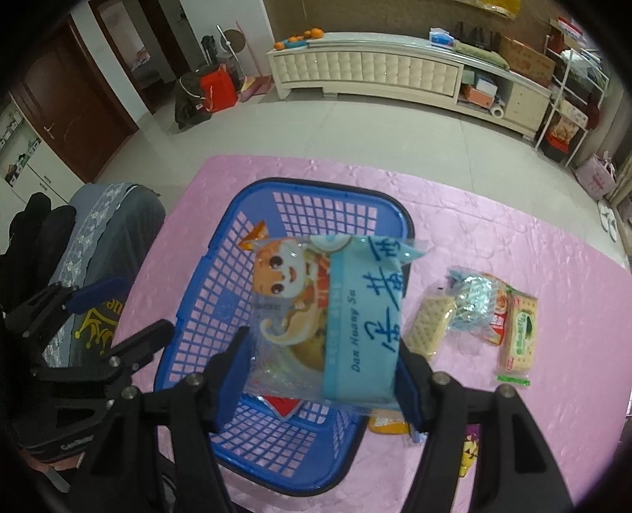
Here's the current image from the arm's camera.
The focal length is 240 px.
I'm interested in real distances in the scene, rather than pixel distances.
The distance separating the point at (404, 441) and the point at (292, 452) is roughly 14 centimeters.
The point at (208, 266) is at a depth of 21 centimeters.
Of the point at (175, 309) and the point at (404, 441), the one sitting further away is the point at (175, 309).
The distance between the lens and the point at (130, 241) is 54 centimeters.
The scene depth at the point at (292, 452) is 17 centimeters.
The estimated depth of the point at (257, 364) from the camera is 10 centimeters.
